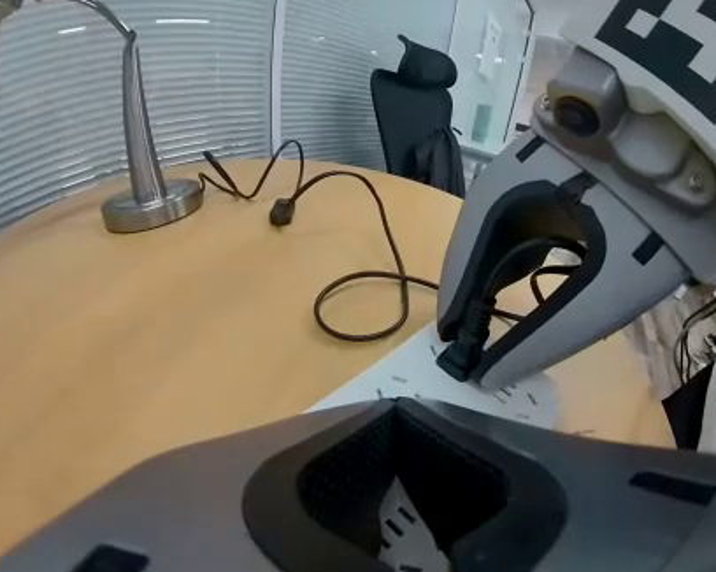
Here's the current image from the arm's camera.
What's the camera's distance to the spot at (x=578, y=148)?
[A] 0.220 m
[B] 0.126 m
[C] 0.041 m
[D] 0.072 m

D

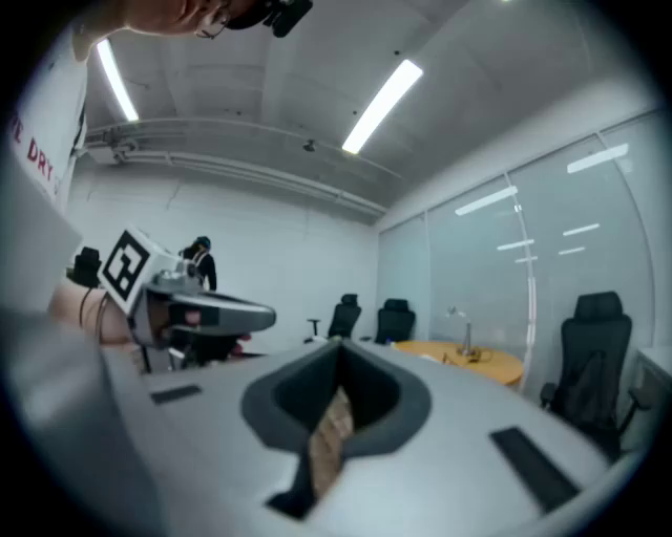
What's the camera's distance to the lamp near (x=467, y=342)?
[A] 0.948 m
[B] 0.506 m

A

